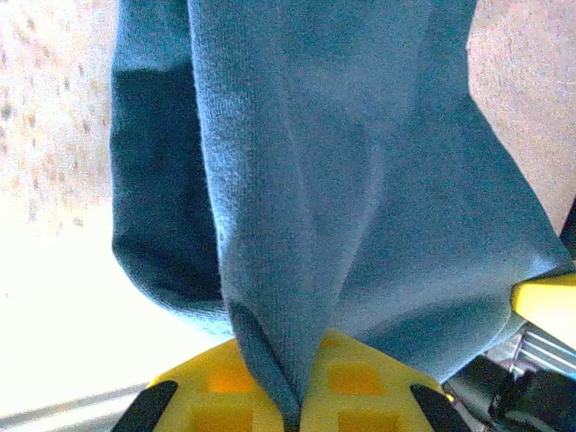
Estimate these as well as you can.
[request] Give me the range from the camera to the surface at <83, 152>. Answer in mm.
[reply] approximately 133 mm
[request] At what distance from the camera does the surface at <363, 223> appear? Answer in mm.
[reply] approximately 158 mm
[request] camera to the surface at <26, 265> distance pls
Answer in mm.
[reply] approximately 133 mm
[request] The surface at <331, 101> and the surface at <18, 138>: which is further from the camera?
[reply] the surface at <331, 101>
